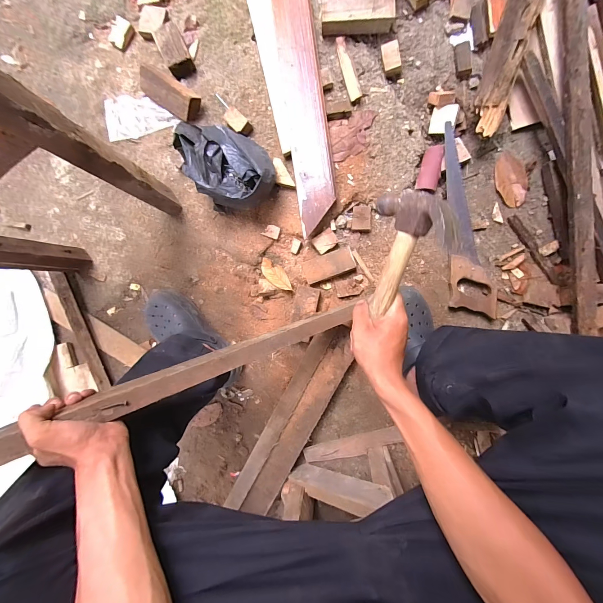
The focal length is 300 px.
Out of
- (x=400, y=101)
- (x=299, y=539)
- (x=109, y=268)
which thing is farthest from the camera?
(x=109, y=268)

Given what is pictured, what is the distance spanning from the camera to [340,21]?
0.64m

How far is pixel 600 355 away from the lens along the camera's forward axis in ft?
1.14

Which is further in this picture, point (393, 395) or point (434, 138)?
point (434, 138)

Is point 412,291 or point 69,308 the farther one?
point 69,308

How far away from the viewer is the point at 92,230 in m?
0.75

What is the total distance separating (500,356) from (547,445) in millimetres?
172

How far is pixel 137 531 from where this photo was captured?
0.31 metres

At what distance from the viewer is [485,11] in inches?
24.42

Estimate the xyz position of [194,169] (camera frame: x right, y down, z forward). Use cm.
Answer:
(-21.3, -26.3, 59.3)

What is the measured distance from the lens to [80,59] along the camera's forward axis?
29.21 inches

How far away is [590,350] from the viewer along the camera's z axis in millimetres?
363

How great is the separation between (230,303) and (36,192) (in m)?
0.58

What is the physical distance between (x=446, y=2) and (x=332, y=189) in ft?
1.53

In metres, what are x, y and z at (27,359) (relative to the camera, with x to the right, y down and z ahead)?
(-0.714, 0.152, 0.774)

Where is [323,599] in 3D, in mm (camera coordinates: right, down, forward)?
(24, 314, 314)

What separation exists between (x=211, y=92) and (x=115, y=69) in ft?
0.82

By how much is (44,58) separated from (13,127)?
65.3 centimetres

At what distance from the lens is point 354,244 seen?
0.71m

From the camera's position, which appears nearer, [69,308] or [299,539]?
[299,539]

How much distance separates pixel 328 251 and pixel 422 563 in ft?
1.82

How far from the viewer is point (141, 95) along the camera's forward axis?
71.6 cm

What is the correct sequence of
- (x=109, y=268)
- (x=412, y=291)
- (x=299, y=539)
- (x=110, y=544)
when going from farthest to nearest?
(x=109, y=268), (x=412, y=291), (x=299, y=539), (x=110, y=544)
